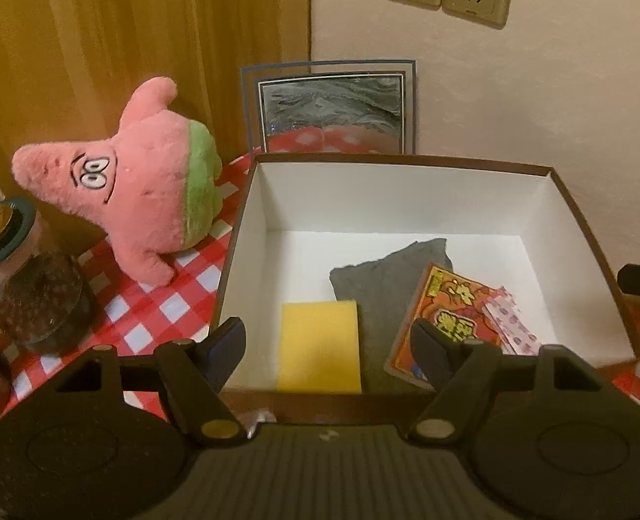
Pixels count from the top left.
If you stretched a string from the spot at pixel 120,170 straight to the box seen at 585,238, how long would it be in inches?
18.4
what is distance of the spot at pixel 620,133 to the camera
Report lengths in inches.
11.0
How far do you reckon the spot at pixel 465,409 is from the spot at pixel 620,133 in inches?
15.7
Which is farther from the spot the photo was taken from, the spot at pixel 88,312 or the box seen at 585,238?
spot at pixel 88,312
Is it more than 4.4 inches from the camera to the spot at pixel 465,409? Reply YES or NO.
NO
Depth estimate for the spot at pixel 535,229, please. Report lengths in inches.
15.5
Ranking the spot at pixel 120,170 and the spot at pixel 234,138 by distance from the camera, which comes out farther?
spot at pixel 234,138
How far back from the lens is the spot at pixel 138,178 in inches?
12.7
